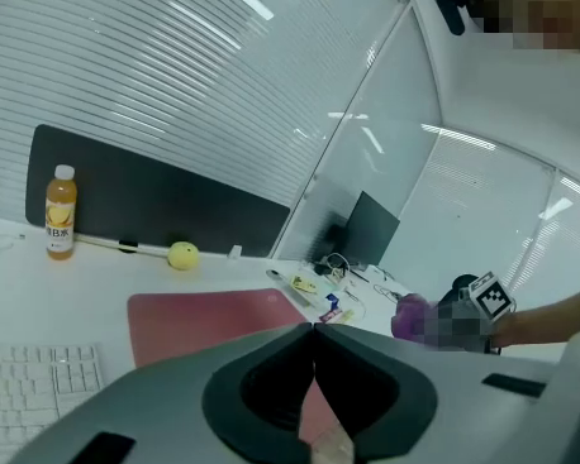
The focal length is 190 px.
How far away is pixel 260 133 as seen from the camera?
0.578 metres

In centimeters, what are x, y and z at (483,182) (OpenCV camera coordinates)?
(163.4, -43.0, 113.3)

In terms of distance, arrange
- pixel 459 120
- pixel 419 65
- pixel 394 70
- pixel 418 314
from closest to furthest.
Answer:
1. pixel 418 314
2. pixel 394 70
3. pixel 419 65
4. pixel 459 120

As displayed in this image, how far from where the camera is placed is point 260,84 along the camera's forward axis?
0.495 meters

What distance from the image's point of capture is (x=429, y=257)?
138.9cm

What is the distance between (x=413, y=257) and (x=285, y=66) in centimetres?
167.7

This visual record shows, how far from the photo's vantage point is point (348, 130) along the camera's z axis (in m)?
0.780

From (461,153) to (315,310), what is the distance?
6.222 ft

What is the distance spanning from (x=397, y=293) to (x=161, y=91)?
1.507 metres

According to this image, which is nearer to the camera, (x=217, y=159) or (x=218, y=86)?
(x=218, y=86)

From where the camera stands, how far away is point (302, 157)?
716mm

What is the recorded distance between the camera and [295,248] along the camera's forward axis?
3.072ft

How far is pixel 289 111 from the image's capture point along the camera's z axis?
59.4 cm

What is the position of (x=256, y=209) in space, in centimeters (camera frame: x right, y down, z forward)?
(-11.7, -7.9, 66.4)

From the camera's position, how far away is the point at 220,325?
1.301 feet

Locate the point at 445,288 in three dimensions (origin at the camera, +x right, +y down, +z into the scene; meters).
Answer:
(1.276, 0.486, 1.256)

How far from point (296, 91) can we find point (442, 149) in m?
1.672

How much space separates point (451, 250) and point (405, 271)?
17.24 inches

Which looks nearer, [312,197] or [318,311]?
[318,311]

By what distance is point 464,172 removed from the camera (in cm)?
125.4

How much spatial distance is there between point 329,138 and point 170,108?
0.590m

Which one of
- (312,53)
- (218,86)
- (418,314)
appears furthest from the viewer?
(312,53)

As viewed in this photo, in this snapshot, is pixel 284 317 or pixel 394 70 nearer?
pixel 284 317
